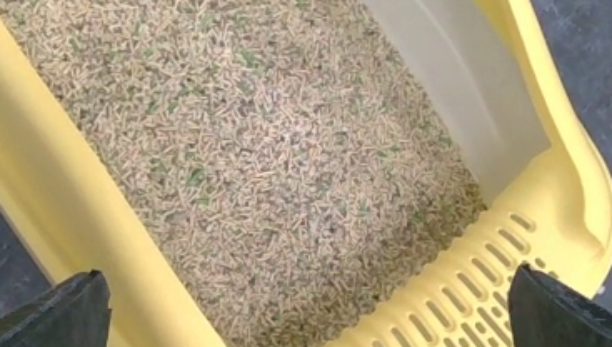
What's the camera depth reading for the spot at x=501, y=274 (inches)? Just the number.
14.8

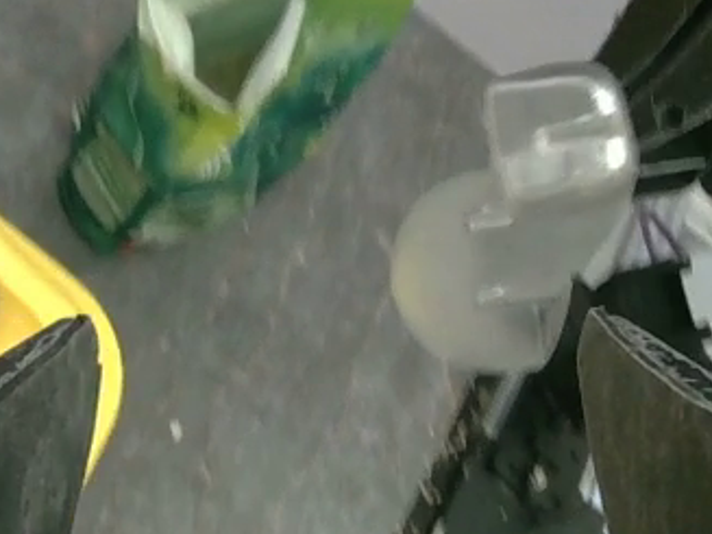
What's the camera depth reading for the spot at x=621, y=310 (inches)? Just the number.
23.8

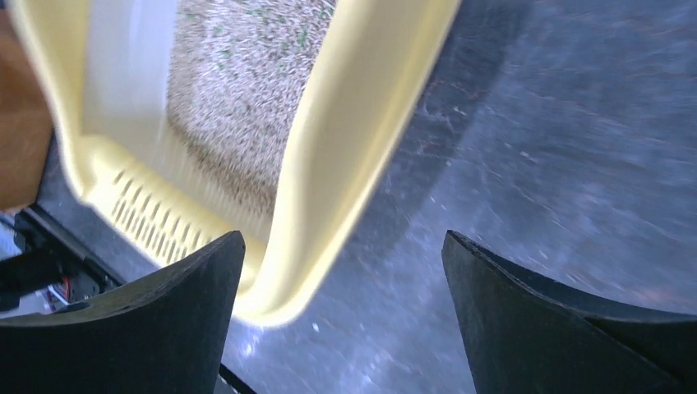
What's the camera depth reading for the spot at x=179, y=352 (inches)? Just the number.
3.6

